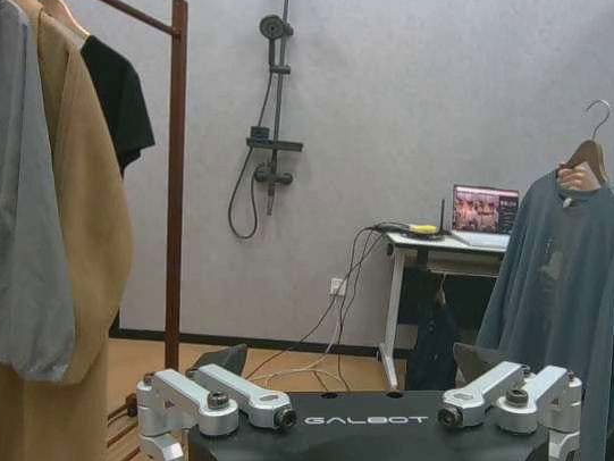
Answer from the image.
Now find how far point (549, 283) is from point (437, 295). Answer in meters. 0.85 m.
Now find how far point (10, 391) is from point (400, 292). Answer in meters. 1.59 m.
Now find how far point (237, 217) is from point (418, 185). Answer in meters. 0.96 m.
Please report the distance between the lens and point (237, 217). Answer in meters. 2.36 m.
Say which is more distant from the camera: point (400, 292) or point (549, 283). Point (400, 292).
Need to know how much deeper point (418, 185) is than point (437, 295). Answer in meters. 0.45 m.
How far from the camera would you say point (10, 391) is in meters? 1.03 m.
